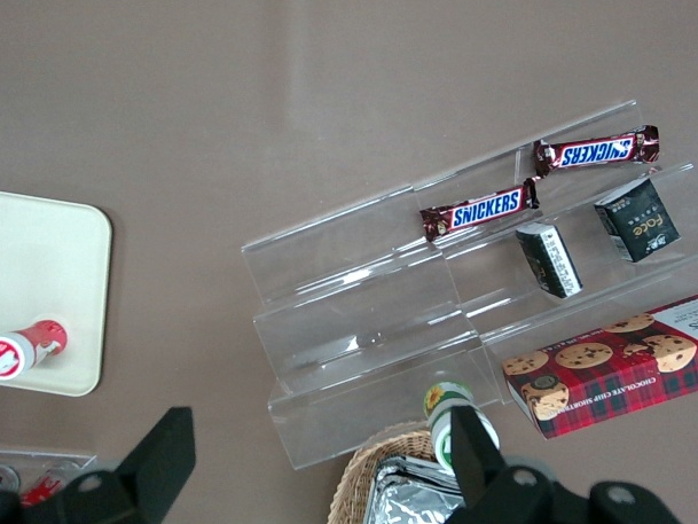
**what depth is pixel 392,321 at**
0.559 m

**How far does the camera sit from pixel 264,373?**
0.604 m

**Work out how far pixel 424,114 is from the camera's viewpoint.**
0.550 m

